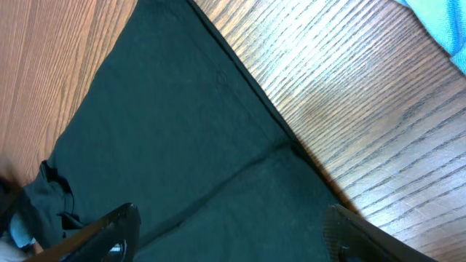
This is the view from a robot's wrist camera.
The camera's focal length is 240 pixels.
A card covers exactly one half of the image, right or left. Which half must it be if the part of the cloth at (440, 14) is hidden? right
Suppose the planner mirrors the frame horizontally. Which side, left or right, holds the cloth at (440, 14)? left
